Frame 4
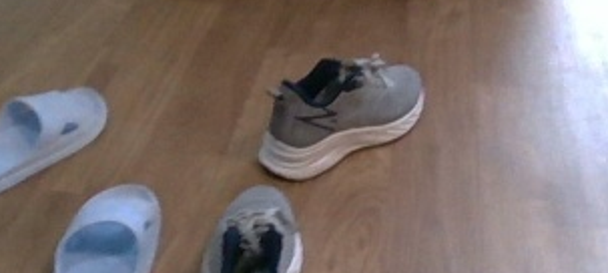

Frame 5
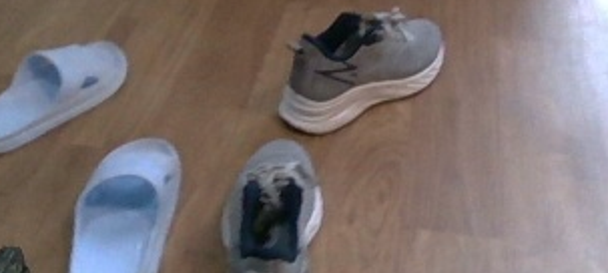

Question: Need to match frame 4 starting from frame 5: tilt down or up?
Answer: up

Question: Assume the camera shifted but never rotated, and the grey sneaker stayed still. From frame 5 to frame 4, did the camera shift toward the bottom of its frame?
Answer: no

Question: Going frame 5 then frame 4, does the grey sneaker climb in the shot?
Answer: no

